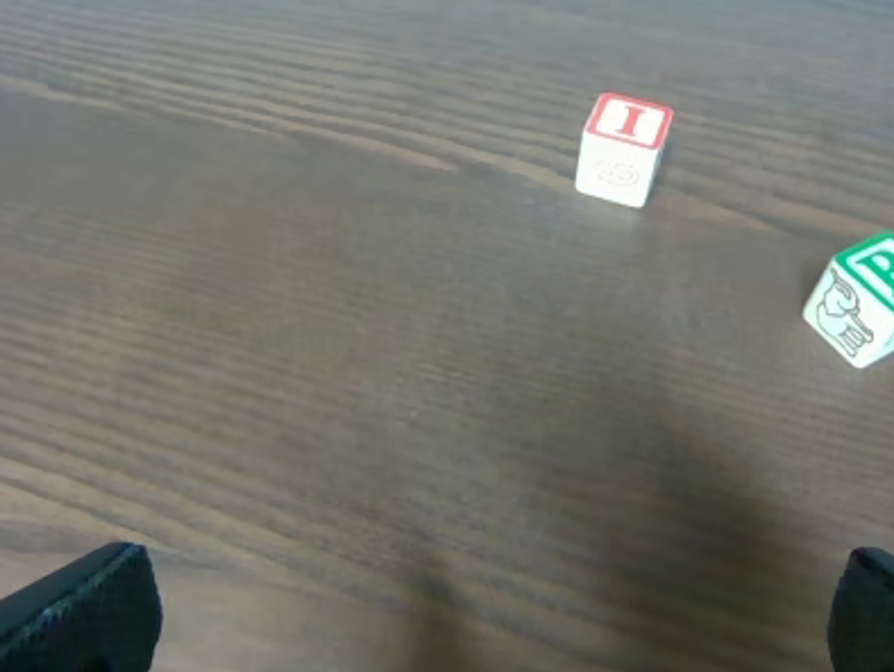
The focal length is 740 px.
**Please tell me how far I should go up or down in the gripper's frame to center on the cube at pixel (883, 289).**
down 2.3 centimetres

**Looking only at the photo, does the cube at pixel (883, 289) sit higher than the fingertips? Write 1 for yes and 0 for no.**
1

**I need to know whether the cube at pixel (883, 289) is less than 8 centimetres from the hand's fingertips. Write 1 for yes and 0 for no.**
0

